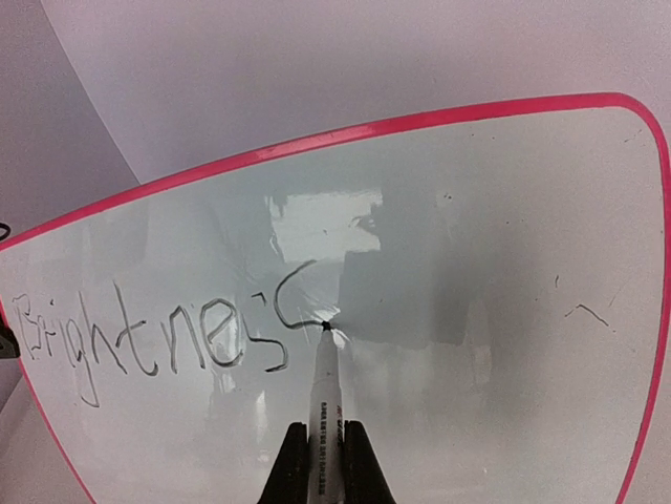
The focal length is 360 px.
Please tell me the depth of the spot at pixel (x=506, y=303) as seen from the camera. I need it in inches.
approximately 5.1 in
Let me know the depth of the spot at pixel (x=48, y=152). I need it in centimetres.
approximately 57.5 cm
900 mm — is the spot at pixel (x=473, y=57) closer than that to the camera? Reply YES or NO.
YES
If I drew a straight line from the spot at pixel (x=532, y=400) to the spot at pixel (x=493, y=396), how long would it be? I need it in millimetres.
approximately 19 mm
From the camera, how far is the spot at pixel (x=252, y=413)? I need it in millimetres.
approximately 165 mm
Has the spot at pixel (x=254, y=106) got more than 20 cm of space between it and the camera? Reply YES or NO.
YES
